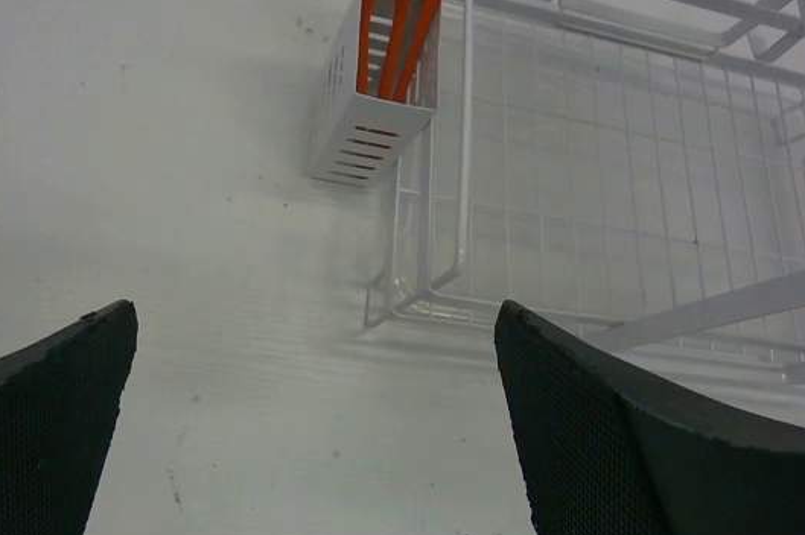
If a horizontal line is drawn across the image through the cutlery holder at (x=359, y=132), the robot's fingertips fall below it.
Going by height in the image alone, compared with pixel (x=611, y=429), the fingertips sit higher.
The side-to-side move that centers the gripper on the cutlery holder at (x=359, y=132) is 0.8 inches to the right.
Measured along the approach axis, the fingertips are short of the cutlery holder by 8.0 inches.
